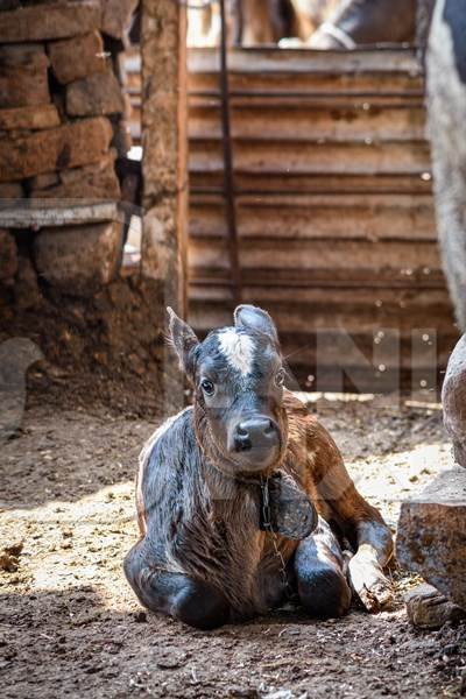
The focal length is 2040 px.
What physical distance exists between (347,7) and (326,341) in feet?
19.2

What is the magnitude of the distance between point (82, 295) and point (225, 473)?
258 inches

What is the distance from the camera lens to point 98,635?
25.9 feet

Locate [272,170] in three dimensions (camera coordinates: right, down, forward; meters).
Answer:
(0.34, -1.57, 17.95)

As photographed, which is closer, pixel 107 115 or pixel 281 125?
pixel 107 115

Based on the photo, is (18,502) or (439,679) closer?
(439,679)

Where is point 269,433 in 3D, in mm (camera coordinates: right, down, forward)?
(137, 315, 7611)

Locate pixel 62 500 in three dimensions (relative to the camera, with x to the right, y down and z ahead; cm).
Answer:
(-94, 83, 1122)

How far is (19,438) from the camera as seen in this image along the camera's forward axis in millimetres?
12985

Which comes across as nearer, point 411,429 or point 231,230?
point 411,429

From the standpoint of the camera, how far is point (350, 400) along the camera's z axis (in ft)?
53.1

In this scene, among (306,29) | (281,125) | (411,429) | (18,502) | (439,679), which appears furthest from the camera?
(306,29)

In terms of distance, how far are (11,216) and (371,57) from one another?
4.76 metres

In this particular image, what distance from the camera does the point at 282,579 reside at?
8.66 m

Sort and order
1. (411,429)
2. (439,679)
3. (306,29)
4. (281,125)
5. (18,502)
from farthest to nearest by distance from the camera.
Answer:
(306,29), (281,125), (411,429), (18,502), (439,679)

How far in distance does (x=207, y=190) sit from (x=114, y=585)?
928 centimetres

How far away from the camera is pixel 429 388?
1748cm

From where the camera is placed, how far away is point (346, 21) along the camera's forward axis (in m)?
22.7

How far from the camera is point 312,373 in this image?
1814 cm

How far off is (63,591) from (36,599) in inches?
8.5

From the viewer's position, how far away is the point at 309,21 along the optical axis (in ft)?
97.5

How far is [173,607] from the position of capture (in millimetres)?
8127

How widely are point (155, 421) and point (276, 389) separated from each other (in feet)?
19.2
